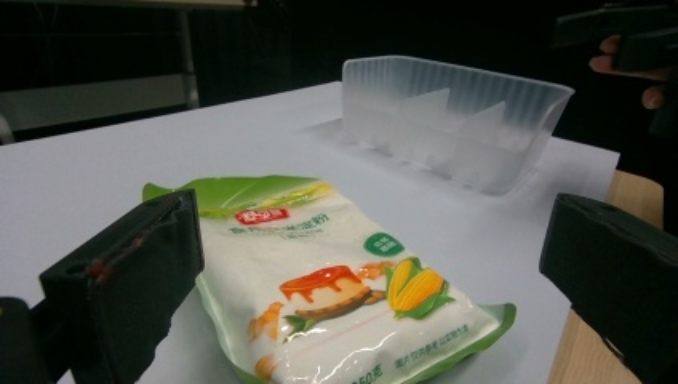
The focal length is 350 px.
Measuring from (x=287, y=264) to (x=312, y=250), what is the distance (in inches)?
0.82

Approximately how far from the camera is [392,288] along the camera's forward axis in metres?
0.18

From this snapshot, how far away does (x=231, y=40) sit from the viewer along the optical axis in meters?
2.25

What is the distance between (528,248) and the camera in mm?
273

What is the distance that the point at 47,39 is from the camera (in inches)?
54.75

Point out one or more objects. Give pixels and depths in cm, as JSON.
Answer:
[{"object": "pouch", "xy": [336, 280], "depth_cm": 18.0}]

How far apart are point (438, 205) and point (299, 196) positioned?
0.13 m

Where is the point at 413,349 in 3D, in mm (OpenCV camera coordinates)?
(33, 69, 153)

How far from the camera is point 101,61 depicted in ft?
5.00

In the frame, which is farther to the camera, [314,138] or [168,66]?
[168,66]

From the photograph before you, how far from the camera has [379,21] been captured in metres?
1.12

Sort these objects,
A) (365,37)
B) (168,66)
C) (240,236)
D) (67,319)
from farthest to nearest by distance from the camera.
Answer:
(168,66)
(365,37)
(240,236)
(67,319)

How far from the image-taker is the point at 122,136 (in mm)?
405

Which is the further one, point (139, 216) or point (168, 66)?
point (168, 66)

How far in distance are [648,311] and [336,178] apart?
0.990 feet

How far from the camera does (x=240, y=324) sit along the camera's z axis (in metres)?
0.15

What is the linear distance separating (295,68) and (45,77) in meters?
1.03

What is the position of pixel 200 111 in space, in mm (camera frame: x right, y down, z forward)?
(-203, -119, 506)
